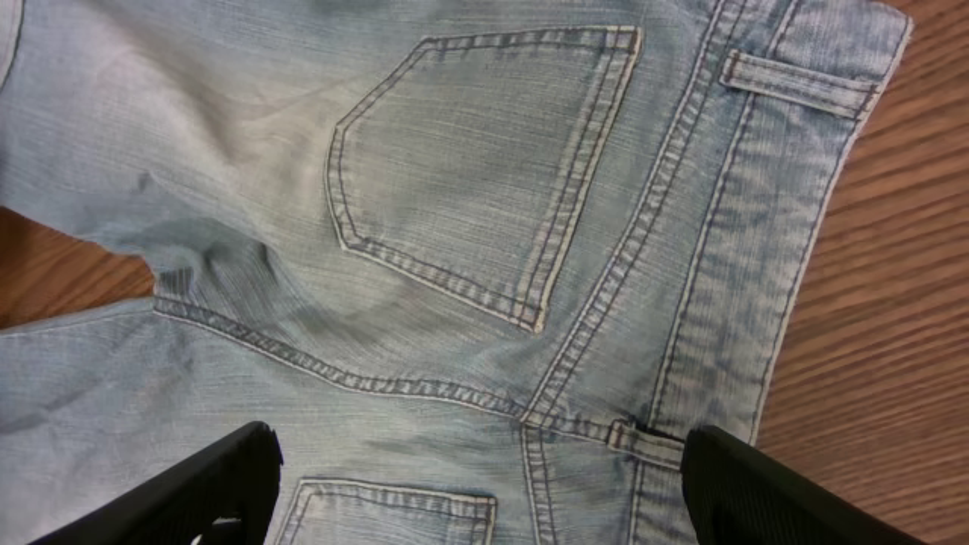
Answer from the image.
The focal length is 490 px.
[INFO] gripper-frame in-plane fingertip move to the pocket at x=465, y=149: left: 9 millimetres, up: 23 millimetres
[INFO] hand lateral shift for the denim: left: 10 millimetres
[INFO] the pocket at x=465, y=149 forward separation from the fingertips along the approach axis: 183 millimetres
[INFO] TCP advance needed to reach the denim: 170 millimetres
